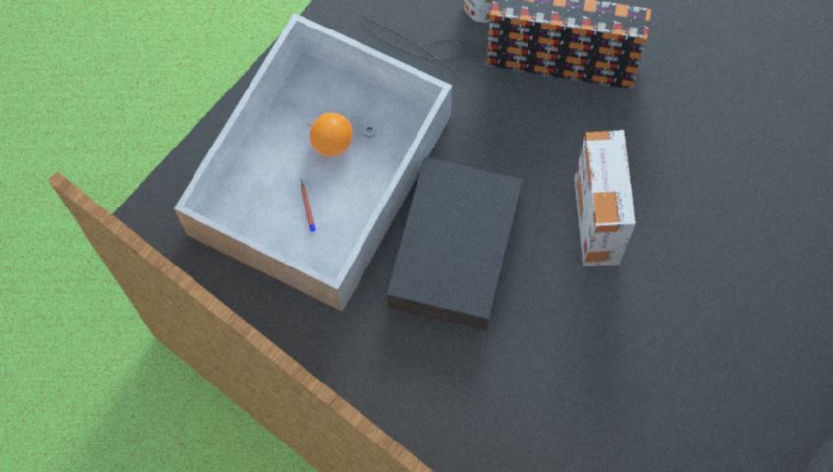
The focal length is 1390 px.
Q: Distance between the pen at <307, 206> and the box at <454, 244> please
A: approx. 0.9 feet
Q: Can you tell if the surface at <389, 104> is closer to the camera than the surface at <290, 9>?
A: yes
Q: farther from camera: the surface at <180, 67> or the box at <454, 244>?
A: the surface at <180, 67>
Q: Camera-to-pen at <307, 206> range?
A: approx. 7.7 feet
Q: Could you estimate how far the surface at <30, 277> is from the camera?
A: approx. 9.8 feet
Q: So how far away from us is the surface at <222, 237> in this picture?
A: approx. 7.4 feet
